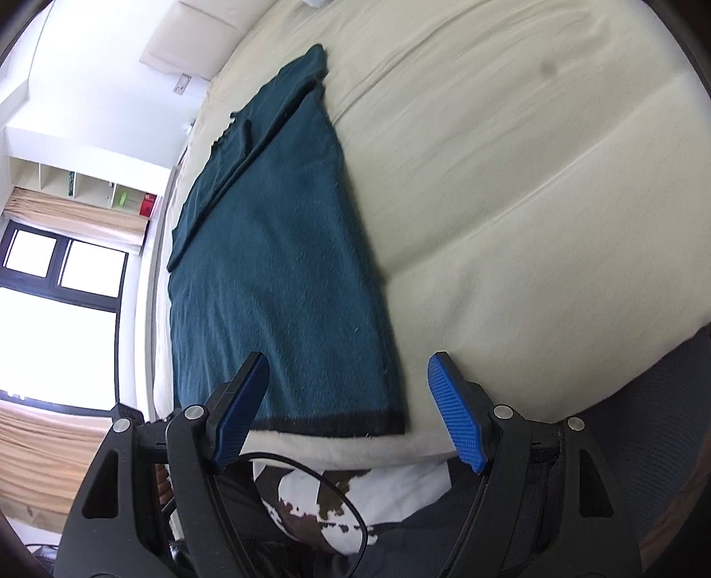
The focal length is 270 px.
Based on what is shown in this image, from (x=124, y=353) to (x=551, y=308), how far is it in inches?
110.05

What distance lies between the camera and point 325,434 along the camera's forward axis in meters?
0.187

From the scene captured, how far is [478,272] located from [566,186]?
0.074 meters

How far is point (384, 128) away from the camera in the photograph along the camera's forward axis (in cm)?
20.3

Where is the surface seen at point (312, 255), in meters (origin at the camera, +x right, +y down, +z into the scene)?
(-0.031, -0.028, 0.221)

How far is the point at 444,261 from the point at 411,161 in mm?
80

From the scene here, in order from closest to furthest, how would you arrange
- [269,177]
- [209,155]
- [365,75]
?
[365,75]
[269,177]
[209,155]

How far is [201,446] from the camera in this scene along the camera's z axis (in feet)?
0.201

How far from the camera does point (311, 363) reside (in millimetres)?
202

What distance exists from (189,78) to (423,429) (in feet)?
7.859

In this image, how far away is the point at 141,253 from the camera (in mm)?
2152

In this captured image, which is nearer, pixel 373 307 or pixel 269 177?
pixel 373 307

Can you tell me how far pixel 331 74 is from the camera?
0.881 ft

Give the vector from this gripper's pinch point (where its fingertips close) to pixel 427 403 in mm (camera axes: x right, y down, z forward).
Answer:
(44, 30, 21)

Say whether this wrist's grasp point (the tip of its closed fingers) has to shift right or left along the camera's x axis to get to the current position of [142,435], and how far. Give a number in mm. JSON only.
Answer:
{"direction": "left", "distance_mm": 69}

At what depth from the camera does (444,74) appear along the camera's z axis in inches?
6.54

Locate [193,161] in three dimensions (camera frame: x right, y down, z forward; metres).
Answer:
(-0.468, -0.385, 0.665)

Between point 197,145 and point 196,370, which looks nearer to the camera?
point 196,370

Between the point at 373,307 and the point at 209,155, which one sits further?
the point at 209,155

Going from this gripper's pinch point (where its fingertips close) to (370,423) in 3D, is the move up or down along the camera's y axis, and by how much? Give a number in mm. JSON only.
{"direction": "down", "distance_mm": 48}

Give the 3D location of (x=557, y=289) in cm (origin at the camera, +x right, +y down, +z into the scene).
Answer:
(10.3, -0.1, 11.0)

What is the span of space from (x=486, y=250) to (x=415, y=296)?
5.2 cm

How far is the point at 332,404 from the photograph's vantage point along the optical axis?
18.4 cm

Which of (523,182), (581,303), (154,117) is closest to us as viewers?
(581,303)

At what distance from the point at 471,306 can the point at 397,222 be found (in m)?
0.077

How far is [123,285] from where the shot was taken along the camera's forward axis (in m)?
2.020

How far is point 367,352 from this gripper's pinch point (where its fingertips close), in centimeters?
4.8
